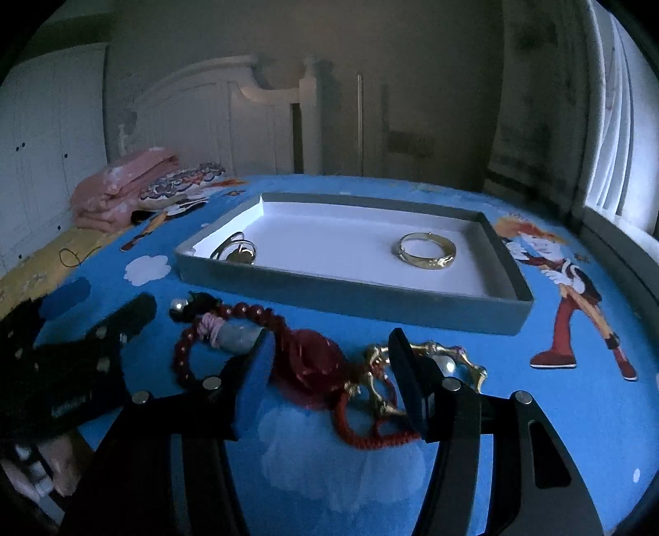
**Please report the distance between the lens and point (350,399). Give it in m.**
Its depth is about 0.123 m.

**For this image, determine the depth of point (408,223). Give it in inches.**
11.8 in, roughly.

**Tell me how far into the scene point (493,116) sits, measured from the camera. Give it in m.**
Depth: 0.675 m.

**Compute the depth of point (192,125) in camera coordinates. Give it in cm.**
It's 100.0 cm away.

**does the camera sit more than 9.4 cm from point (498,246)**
Yes.

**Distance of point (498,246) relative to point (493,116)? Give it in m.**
Around 0.853 m.

